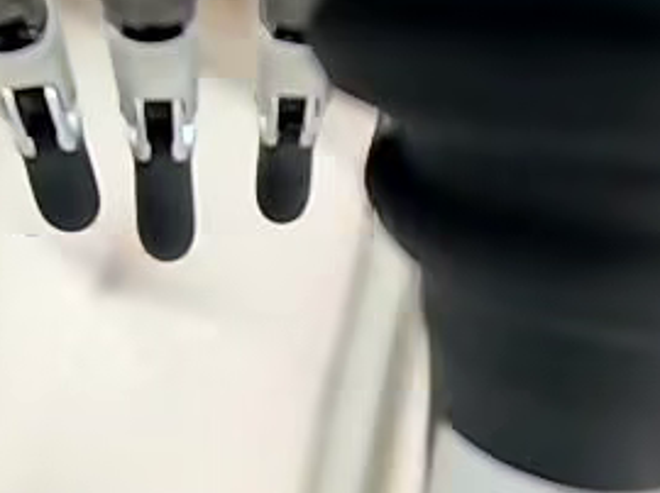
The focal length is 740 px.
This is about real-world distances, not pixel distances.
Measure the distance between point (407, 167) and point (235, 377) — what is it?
437 mm

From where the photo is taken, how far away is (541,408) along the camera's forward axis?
69mm

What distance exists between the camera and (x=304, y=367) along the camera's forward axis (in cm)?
53.2

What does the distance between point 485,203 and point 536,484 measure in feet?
0.097

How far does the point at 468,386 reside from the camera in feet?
0.236

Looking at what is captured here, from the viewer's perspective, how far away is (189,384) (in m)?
0.467

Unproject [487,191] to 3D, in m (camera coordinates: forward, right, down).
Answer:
(0.062, 0.012, -0.004)

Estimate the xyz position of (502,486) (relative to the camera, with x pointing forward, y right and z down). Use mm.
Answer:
(75, 18, 25)

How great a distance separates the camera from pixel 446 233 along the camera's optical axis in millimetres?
65

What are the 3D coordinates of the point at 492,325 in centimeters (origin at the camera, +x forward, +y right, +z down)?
(6.7, 1.4, 0.7)

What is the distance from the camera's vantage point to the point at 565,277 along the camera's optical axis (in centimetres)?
6.1

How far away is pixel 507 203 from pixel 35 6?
3.46 inches

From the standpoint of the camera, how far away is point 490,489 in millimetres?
76

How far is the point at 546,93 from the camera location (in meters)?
0.056

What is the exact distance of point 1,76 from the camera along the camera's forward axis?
13.9cm
